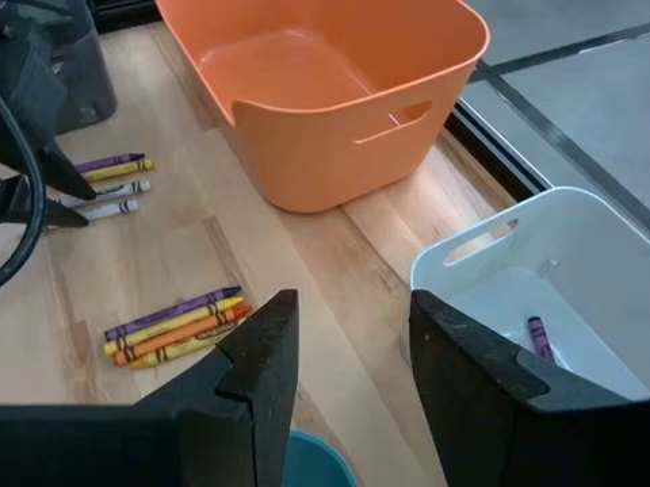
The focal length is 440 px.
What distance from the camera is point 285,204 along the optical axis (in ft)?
1.104

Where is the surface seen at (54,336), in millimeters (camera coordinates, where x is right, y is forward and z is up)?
(-178, 286, -61)

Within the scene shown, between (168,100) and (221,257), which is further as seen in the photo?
(168,100)

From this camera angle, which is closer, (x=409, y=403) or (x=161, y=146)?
(x=409, y=403)

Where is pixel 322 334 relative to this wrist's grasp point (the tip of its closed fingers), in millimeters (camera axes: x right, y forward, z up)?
(-11, 186, -43)

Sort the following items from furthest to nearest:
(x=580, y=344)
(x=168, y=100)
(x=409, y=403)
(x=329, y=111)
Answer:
1. (x=168, y=100)
2. (x=580, y=344)
3. (x=409, y=403)
4. (x=329, y=111)

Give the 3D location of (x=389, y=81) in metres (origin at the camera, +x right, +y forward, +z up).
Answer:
(0.059, 0.407, 0.150)

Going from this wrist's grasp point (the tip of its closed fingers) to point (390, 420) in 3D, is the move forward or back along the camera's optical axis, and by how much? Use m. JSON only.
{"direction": "forward", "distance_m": 0.156}

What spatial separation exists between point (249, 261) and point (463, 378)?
26.1 cm

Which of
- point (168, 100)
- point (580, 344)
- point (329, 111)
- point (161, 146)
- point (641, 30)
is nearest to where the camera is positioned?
point (329, 111)

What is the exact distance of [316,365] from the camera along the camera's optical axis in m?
0.283

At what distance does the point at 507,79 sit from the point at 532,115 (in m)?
0.242

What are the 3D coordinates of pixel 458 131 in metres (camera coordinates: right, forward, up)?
(0.121, 0.401, 0.102)

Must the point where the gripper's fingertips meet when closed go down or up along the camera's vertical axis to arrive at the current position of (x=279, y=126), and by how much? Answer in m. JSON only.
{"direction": "up", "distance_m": 0.086}

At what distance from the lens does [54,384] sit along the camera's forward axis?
0.269 m

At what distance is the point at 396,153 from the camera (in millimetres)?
323

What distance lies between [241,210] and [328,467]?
217mm

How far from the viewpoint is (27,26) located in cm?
23.1

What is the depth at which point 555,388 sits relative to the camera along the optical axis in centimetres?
6.2

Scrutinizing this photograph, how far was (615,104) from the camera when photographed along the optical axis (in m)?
1.800

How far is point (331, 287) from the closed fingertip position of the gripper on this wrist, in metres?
0.206

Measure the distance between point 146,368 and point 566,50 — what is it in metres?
2.332

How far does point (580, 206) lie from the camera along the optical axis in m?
0.268

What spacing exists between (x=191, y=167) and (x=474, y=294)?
0.251 metres

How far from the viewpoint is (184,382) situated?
0.063 metres

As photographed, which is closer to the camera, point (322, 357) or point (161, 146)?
point (322, 357)

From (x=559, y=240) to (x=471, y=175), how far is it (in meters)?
0.110
